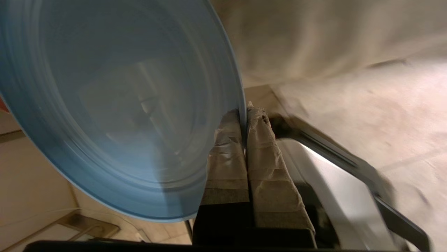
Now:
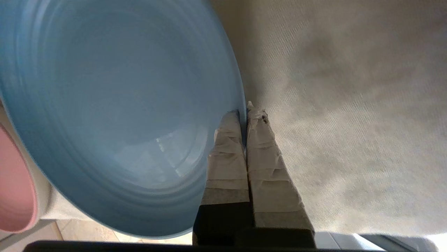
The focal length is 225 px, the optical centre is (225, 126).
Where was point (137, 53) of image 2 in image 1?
out of view
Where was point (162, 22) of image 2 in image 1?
out of view
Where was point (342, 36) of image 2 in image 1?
out of view
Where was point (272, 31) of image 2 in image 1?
out of view
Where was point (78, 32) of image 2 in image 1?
out of view
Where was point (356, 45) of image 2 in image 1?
out of view
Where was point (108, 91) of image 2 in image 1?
out of view
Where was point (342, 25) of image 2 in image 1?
out of view
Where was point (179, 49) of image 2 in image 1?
out of view
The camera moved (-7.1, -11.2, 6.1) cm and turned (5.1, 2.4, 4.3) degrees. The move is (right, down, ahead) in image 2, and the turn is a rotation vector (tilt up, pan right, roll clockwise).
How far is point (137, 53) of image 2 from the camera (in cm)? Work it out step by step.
Same point in image 1: out of view, so can't triangulate
Estimated depth: about 15.3 cm
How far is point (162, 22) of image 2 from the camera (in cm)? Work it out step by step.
Same point in image 1: out of view, so can't triangulate
Estimated depth: about 13.2 cm
